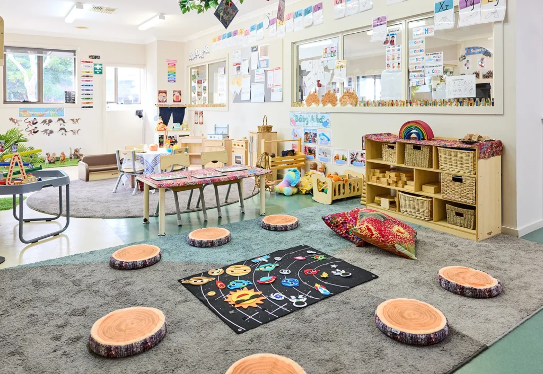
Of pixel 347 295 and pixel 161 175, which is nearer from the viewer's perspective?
pixel 347 295

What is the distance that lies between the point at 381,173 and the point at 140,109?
7893 mm

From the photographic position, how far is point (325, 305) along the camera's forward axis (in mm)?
2723

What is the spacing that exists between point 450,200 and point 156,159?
4.11 metres

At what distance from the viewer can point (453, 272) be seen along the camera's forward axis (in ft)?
10.0

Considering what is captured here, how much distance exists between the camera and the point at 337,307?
2695 mm

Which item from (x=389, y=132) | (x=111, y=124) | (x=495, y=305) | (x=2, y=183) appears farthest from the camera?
(x=111, y=124)

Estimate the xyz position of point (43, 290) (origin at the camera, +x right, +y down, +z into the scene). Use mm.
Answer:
(-1630, 738, 2975)

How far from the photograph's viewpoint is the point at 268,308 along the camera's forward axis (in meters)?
2.66

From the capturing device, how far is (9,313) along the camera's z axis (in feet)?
8.61

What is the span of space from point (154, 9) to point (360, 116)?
445cm

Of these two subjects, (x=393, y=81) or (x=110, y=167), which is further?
(x=110, y=167)

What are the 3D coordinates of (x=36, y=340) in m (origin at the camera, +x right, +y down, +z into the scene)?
(-1.31, 0.86, 2.31)

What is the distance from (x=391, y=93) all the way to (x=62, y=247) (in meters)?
4.27

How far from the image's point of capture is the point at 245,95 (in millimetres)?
8266

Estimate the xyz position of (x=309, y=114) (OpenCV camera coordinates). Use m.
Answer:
(0.62, -1.18, 6.80)

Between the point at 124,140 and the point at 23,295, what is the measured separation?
27.9ft

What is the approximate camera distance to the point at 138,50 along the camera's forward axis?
10.8m

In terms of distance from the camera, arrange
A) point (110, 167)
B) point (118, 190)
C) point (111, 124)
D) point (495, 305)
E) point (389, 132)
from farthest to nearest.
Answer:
point (111, 124)
point (110, 167)
point (118, 190)
point (389, 132)
point (495, 305)

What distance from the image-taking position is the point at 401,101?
17.4ft

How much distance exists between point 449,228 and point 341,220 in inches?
46.6

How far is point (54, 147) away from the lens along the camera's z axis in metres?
10.1

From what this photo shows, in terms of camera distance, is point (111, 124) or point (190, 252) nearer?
point (190, 252)
